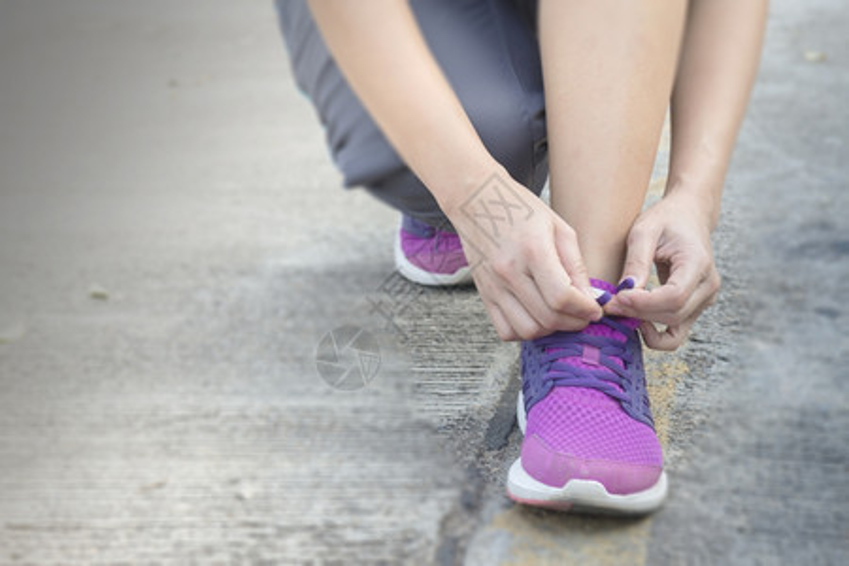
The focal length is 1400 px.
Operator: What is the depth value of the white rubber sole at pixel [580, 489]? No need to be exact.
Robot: 88 centimetres
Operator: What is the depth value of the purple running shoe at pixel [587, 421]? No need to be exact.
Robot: 90 centimetres
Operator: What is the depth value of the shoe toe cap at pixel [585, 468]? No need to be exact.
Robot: 88 centimetres
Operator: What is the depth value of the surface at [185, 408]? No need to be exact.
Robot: 115 centimetres
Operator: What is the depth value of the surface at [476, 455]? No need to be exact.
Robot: 100 centimetres
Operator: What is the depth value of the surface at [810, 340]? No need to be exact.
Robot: 110 centimetres
